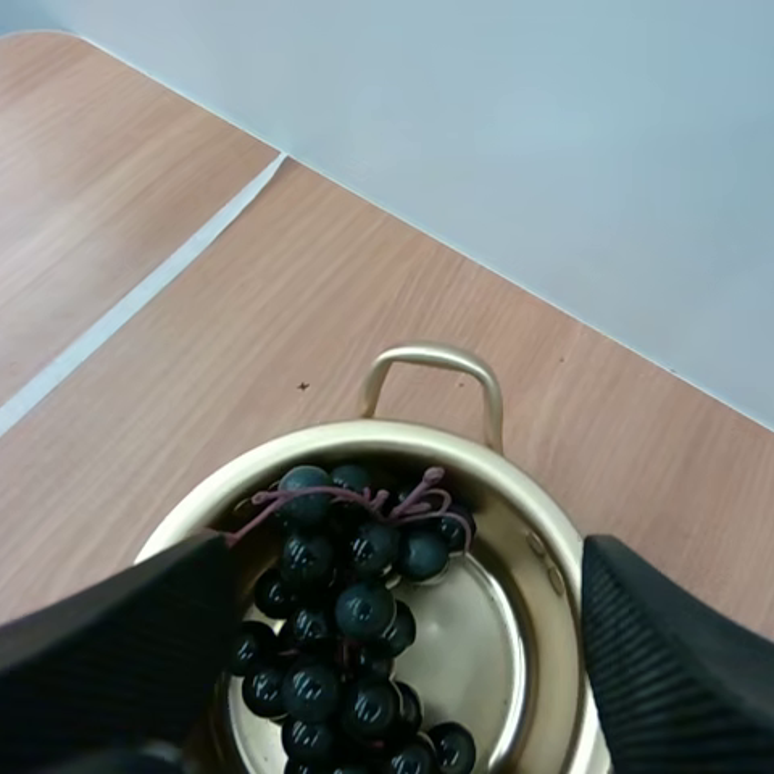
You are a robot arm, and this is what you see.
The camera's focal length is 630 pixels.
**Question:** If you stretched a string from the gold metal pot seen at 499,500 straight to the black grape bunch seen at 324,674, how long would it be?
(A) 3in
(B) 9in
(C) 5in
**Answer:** (A)

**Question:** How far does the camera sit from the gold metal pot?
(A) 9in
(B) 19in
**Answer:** (A)

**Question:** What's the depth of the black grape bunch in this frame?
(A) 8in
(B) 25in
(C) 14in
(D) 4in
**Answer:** (A)

